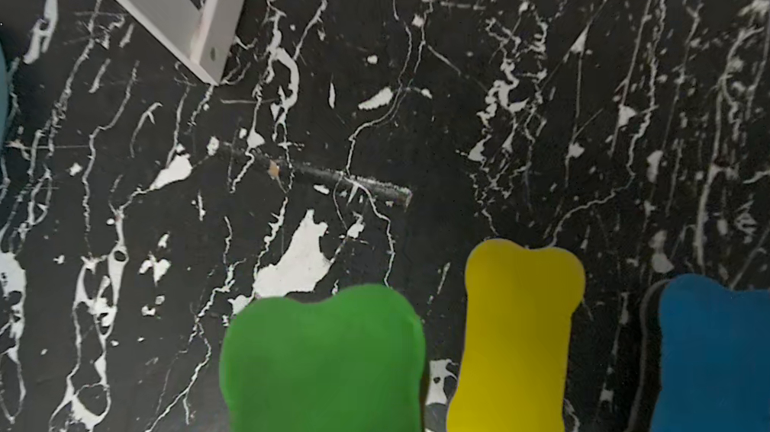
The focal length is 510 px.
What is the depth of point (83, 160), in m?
0.255
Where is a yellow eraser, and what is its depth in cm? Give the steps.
Position in the image: (525, 286)
Endpoints: (463, 350), (566, 363)
Size in pixels = √((566 − 463)² + (363 − 350)²) = 104 px
Real size ≈ 3.4 cm
Depth = focal length × real size ÷ size in pixels = 510 × 3.4 ÷ 104 = 16.7 cm
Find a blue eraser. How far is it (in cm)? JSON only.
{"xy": [723, 337], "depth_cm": 16.0}
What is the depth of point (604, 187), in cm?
19.3
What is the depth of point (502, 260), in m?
0.181
